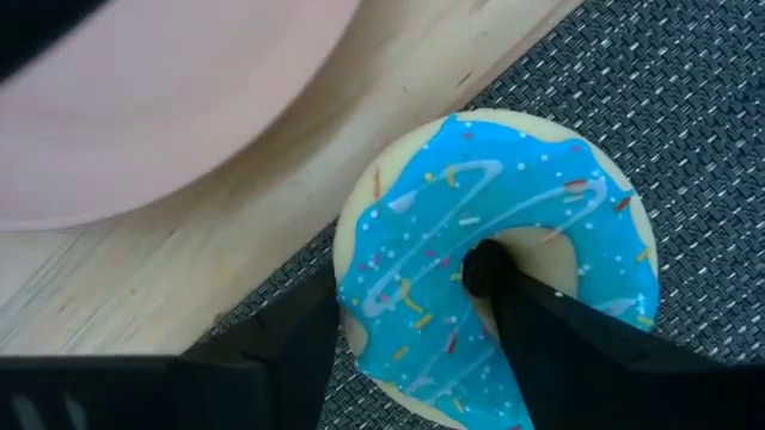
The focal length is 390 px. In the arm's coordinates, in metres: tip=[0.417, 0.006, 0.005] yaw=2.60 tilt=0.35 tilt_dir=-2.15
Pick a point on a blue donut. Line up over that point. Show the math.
Blue donut: pixel (433, 257)
Where the gripper would land: (421, 286)
Offset right in the image ≈ 0.001 m
Offset up in the image ≈ 0.010 m
Image right, in the arm's axes = (cos(yaw), sin(yaw)) = (cos(2.60), sin(2.60)) = (-0.857, 0.516)
Image up, in the arm's axes = (-sin(yaw), cos(yaw)) = (-0.516, -0.857)
Move = offset right · image right + offset up · image up = 0.001 · (-0.857, 0.516) + 0.010 · (-0.516, -0.857) = (-0.006, -0.008) m
Goal = tip + move = (0.417, 0.006) + (-0.006, -0.008) = (0.411, -0.002) m
Distance to move = √((-0.006)² + (-0.008)²) = 0.010 m
Lined up before the move (within 0.02 m)? 0.010 < 0.02, so yes
